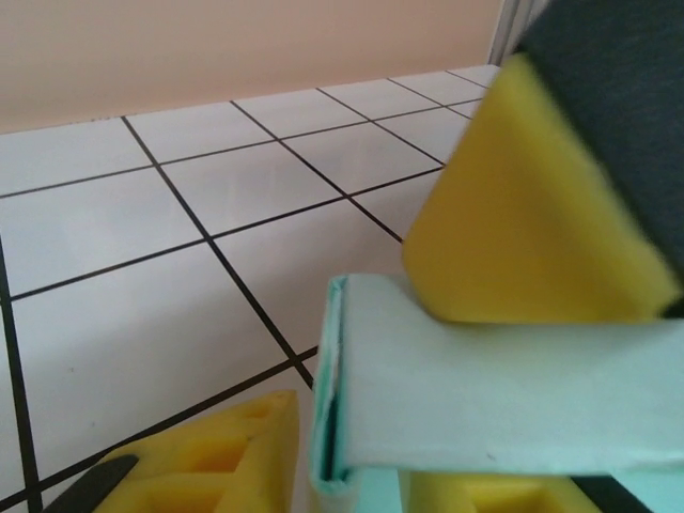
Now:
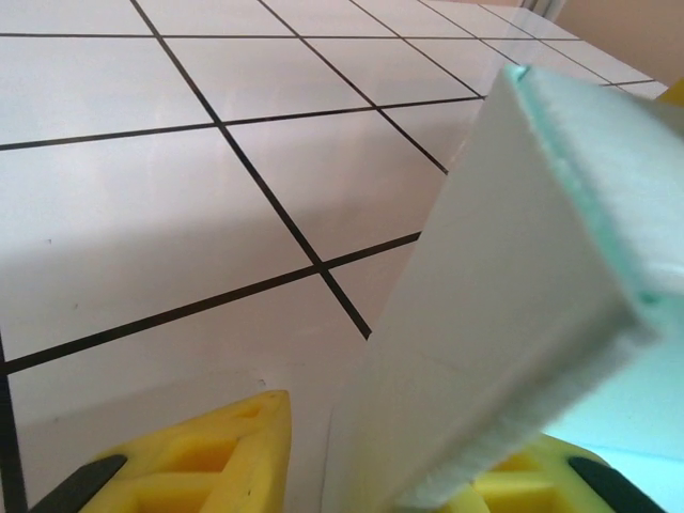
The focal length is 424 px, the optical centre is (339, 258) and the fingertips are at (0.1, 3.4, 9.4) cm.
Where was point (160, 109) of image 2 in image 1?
[162, 234]
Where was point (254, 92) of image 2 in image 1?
[238, 202]
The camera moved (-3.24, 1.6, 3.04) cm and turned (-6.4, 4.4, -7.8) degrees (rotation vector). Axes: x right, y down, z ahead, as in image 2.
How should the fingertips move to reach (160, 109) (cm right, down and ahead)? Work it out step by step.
In image 1: (162, 234)
Lens distortion: small
Without the rotation = (162, 234) rotated by (6.4, -4.4, 7.8) degrees = (128, 157)
Disparity in y = 157 − 109 = 48 px
Pixels from centre = 157 − 258 = -101 px
Depth = (focal length × move down − pixels from centre × move ahead) ÷ disparity = (424 × 1.6 − (-101) × 3.04) ÷ 48 = (678.4 − (-307.04)) ÷ 48 = 985.44 ÷ 48 = 20.5 cm
Right of the camera = (x − centre x) × depth ÷ focal length = (160 − 339) × 20.5 ÷ 424 = -8.7 cm
Down from the camera = (y − centre y) × depth ÷ focal length = (109 − 258) × 20.5 ÷ 424 = -7.2 cm
From the fingertips = (right, down, depth) − fingertips = (-8.7, -7.2, 20.5) − (0.1, 3.4, 9.4) = (-8.8, -10.6, 11.1) cm
Would the fingertips close on that exact spot? no
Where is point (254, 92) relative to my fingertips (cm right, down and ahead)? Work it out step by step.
In image 1: (238, 202)
Lens distortion: small
Without the rotation = (238, 202) rotated by (6.4, -4.4, 7.8) degrees = (212, 135)
Disparity in y = 135 − 92 = 43 px
Pixels from centre = 135 − 258 = -123 px
Depth = (focal length × move down − pixels from centre × move ahead) ÷ disparity = (424 × 1.6 − (-123) × 3.04) ÷ 43 = (678.4 − (-373.92)) ÷ 43 = 1052.32 ÷ 43 = 24.5 cm
Right of the camera = (x − centre x) × depth ÷ focal length = (254 − 339) × 24.5 ÷ 424 = -4.9 cm
Down from the camera = (y − centre y) × depth ÷ focal length = (92 − 258) × 24.5 ÷ 424 = -9.6 cm
From the fingertips = (right, down, depth) − fingertips = (-4.9, -9.6, 24.5) − (0.1, 3.4, 9.4) = (-5.0, -13.0, 15.1) cm
Would the fingertips close on that exact spot? no
